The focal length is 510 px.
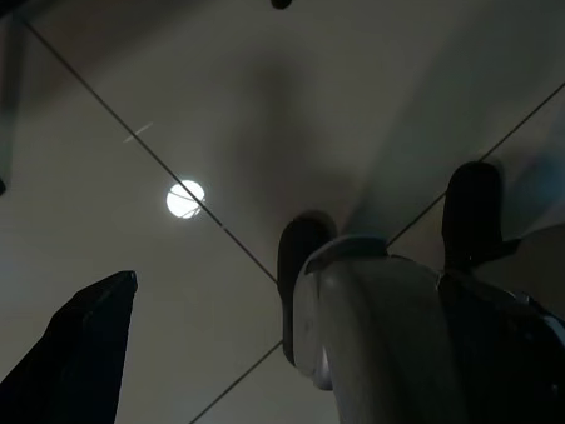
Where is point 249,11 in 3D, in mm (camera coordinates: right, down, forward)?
(-38, -233, 605)

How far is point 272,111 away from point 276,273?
198 mm

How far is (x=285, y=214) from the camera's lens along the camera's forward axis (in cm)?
64.0

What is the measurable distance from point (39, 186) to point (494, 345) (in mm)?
591

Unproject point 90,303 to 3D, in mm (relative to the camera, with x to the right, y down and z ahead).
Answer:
(-33, 16, 86)

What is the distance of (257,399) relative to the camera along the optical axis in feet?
2.149

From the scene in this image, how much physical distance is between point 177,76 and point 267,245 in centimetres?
23.0

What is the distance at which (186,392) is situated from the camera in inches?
24.78

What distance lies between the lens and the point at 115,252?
60.4cm

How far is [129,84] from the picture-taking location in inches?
23.51

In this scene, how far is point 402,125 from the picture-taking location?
0.648 metres

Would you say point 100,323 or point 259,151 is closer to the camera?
point 100,323

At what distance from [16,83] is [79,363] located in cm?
58.6

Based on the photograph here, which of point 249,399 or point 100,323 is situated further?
point 249,399

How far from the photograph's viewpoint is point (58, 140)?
0.583 m

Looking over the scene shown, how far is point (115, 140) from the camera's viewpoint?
0.596 metres

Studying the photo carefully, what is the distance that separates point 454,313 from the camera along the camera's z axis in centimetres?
10.5

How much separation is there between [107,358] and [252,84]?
0.558 metres

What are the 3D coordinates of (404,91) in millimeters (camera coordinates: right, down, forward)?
(149, -147, 644)

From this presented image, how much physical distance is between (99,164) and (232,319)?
247 mm
